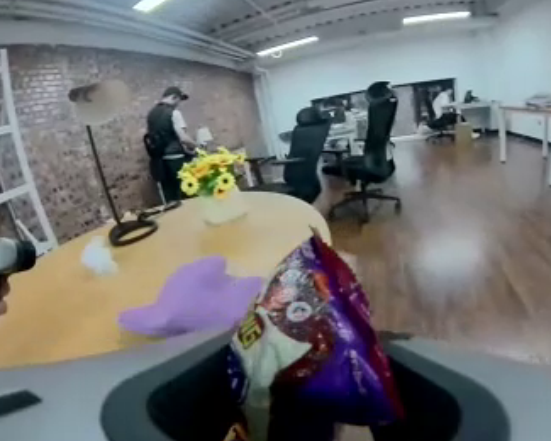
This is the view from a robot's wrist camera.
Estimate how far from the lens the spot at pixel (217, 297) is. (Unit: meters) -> 0.32 m
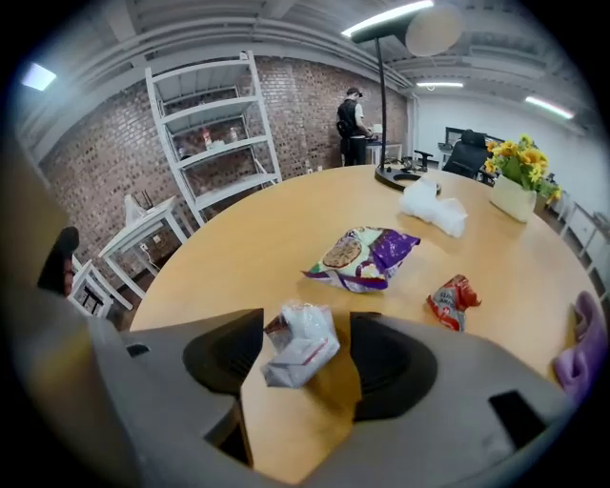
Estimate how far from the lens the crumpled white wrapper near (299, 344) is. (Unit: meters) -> 0.08 m
